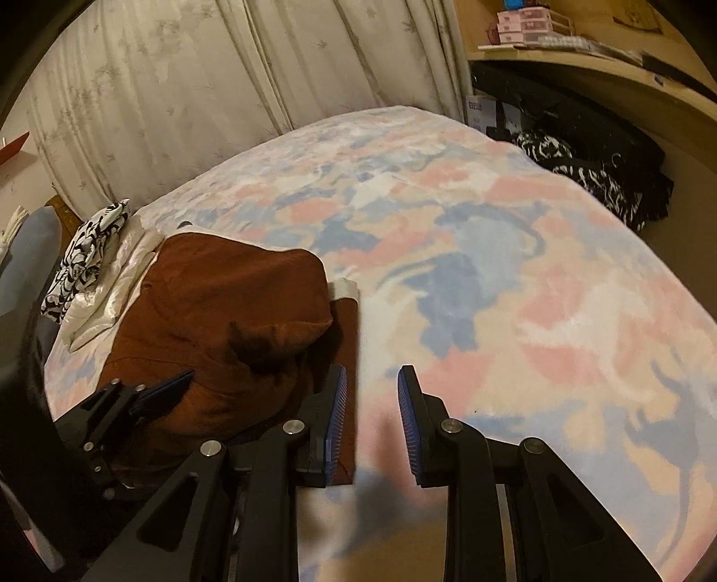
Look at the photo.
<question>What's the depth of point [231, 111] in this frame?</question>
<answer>109.6 cm.</answer>
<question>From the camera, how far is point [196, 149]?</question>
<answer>119.1 cm.</answer>
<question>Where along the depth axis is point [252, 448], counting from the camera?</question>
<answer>7.5 cm.</answer>
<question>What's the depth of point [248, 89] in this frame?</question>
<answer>103.1 cm.</answer>
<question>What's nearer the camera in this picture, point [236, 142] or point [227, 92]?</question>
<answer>Point [227, 92].</answer>
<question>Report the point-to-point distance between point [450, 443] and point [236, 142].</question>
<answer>166.7 cm.</answer>
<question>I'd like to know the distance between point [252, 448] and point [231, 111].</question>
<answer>163.2 cm.</answer>
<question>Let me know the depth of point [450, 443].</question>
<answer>7.4 cm.</answer>
